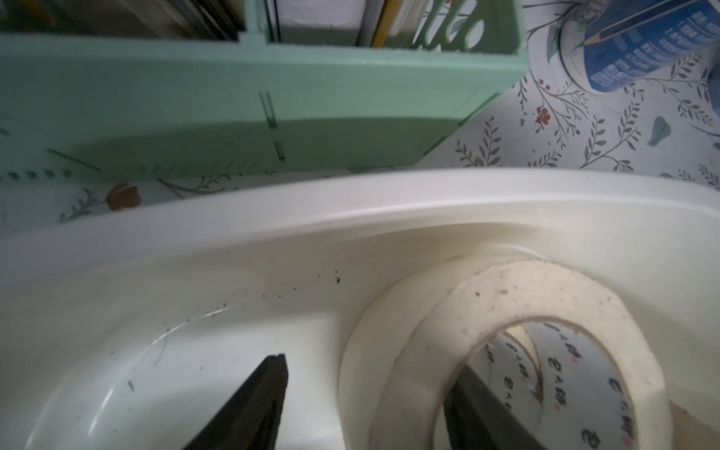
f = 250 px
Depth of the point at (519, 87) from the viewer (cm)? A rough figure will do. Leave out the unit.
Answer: 19
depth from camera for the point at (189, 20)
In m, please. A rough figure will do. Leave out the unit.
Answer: 0.09
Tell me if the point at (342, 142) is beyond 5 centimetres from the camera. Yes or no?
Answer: yes
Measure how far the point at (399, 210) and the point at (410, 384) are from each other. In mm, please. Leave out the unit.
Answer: 49
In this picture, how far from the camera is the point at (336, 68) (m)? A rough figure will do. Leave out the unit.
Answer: 0.07
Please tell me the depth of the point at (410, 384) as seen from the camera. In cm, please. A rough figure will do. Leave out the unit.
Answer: 7
